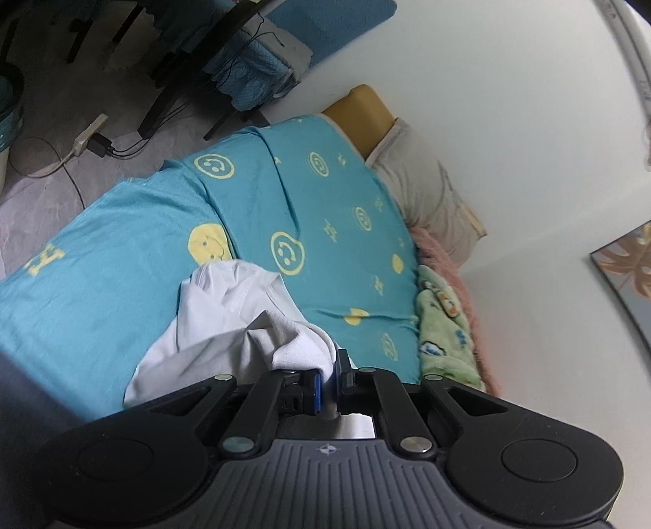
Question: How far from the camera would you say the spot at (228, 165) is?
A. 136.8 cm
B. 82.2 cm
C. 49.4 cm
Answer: C. 49.4 cm

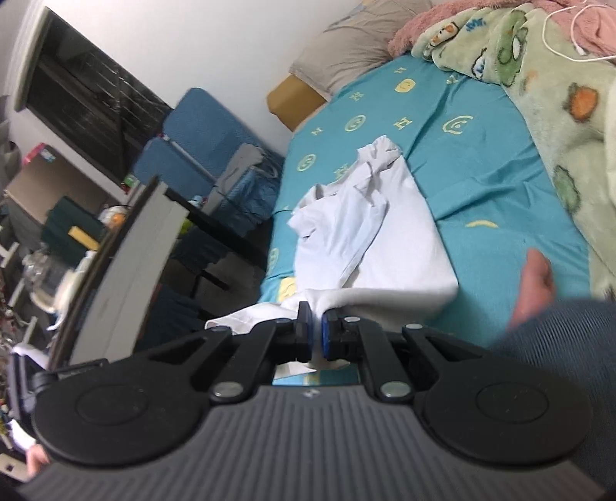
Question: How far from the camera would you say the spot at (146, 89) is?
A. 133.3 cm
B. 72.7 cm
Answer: A. 133.3 cm

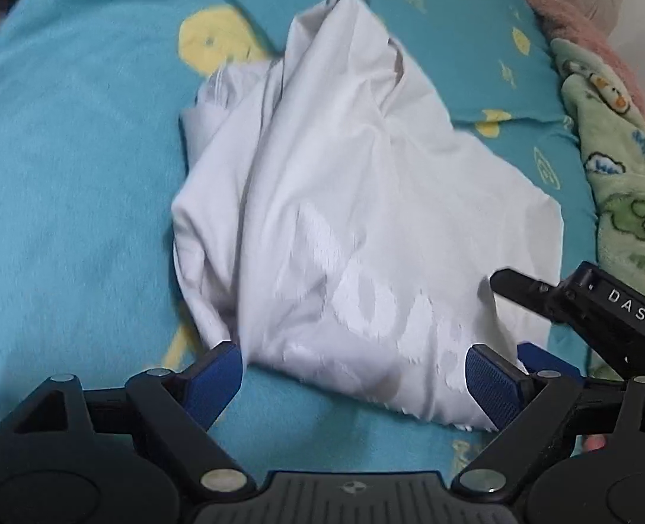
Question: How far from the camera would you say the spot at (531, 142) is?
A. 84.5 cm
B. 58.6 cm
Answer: B. 58.6 cm

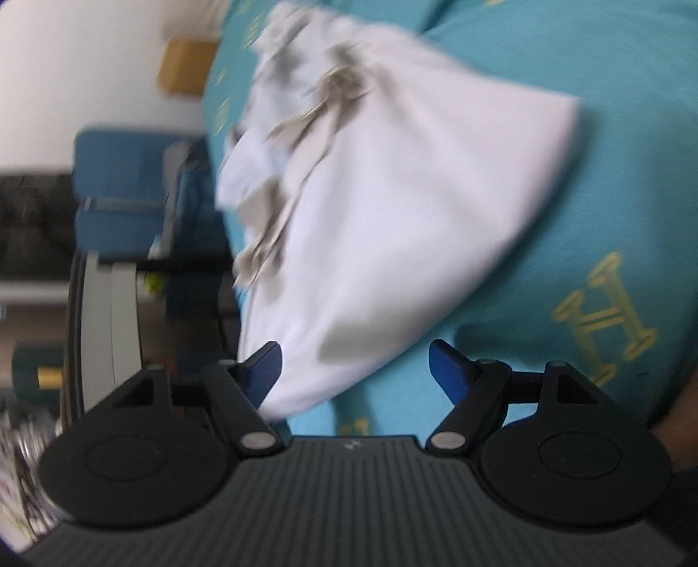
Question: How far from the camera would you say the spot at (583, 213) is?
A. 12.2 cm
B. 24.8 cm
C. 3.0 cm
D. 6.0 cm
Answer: A. 12.2 cm

